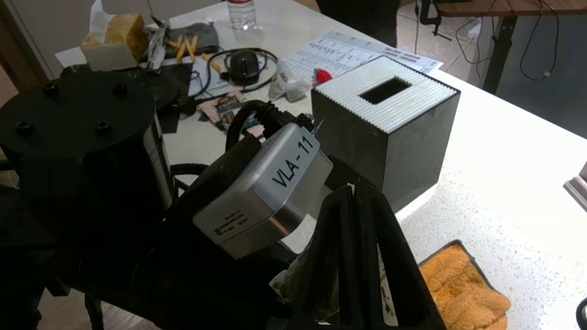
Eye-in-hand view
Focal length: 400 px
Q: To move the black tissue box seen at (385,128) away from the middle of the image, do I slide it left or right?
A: right
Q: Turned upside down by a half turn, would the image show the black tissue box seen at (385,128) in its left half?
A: yes
